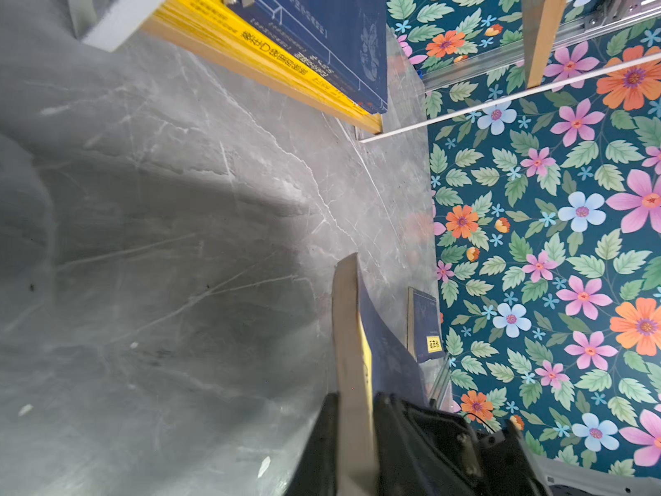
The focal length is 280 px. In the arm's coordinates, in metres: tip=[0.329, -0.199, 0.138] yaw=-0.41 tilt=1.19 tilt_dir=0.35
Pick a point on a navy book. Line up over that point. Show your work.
Navy book: pixel (331, 33)
Where the gripper would land: (156, 377)
Error right in the picture ≈ 0.042 m
Error up in the picture ≈ 0.215 m
Picture right, in the arm's axes = (cos(yaw), sin(yaw)) = (cos(-0.41), sin(-0.41)) = (0.917, -0.399)
Picture up, in the arm's axes = (-sin(yaw), cos(yaw)) = (0.399, 0.917)
Move = error right × picture right + error up × picture up = 0.042 × (0.917, -0.399) + 0.215 × (0.399, 0.917) = (0.124, 0.180) m
Target = tip + move = (0.329, -0.199) + (0.124, 0.180) = (0.453, -0.019) m
Length of the move = √(0.124² + 0.180²) = 0.219 m
Already lined up (within 0.02 m)? 0.219 ≥ 0.02, so no
